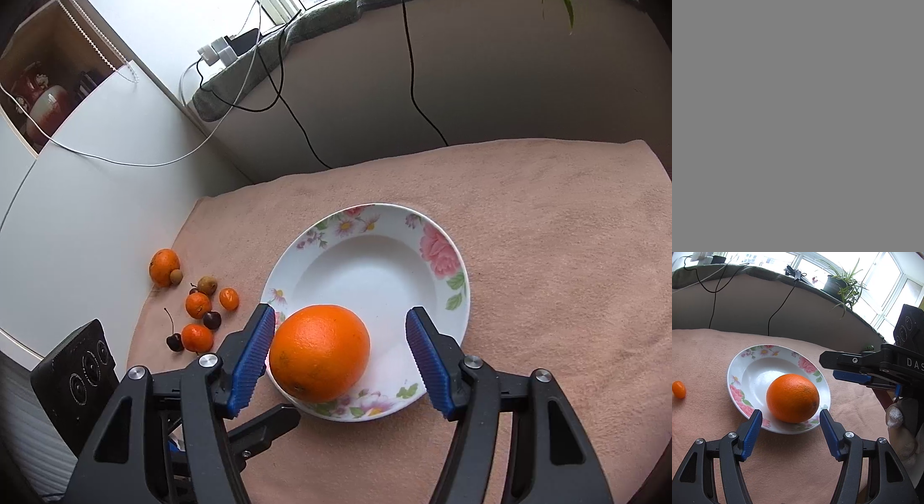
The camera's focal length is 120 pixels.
Q: Guess how far the plate @ column 747, row 368 is from the lens.
A: About 7.5 inches
Q: Straight-line distance, the orange @ column 792, row 397 to the plate @ column 747, row 368?
A: About 4.4 inches
Q: What's the camera's distance to the orange @ column 792, row 397?
A: About 5.0 inches
Q: What's the distance to point column 861, row 428 from the camera position?
A: About 9.0 inches
Q: Let me check the distance from point column 744, row 382 to point column 861, row 306.
A: About 72.5 inches
Q: Tell me how far it is between point column 742, row 398 and point column 767, row 350.
A: About 4.7 inches
